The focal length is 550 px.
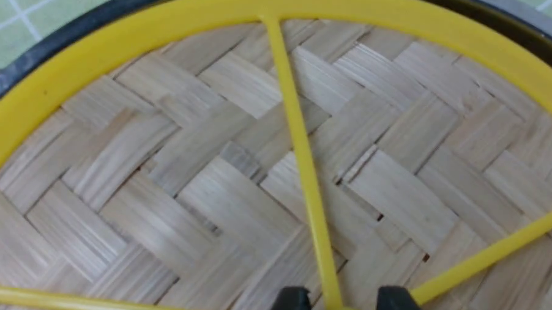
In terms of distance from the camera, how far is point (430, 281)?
0.124m

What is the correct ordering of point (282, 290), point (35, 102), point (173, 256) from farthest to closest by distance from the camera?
1. point (35, 102)
2. point (173, 256)
3. point (282, 290)

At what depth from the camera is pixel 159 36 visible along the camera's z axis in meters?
0.164

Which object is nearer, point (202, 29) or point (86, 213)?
point (86, 213)

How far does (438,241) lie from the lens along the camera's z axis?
0.129 metres

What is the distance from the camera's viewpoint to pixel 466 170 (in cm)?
13.8

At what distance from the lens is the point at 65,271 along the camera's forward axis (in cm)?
13.4

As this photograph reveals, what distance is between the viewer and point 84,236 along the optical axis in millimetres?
137

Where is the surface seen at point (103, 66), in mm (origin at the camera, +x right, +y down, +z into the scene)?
(-48, -24, 161)

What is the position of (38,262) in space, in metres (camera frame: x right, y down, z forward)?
(-0.056, 0.026, 0.136)

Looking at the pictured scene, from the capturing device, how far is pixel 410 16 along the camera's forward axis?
0.161 meters

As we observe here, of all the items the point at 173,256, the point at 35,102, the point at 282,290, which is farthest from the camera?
the point at 35,102

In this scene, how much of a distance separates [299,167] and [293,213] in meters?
0.012

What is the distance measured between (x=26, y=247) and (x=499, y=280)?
11.3 centimetres

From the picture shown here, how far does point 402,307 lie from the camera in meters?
0.100

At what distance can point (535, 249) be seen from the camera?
0.426 feet

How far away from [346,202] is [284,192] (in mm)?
15

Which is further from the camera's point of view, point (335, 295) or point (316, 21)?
point (316, 21)

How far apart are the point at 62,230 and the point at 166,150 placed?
0.102 feet

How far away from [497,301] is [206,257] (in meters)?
0.069

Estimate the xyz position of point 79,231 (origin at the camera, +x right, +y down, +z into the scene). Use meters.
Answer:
(-0.047, 0.019, 0.138)

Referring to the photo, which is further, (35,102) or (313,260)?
(35,102)

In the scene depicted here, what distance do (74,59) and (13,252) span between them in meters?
0.055
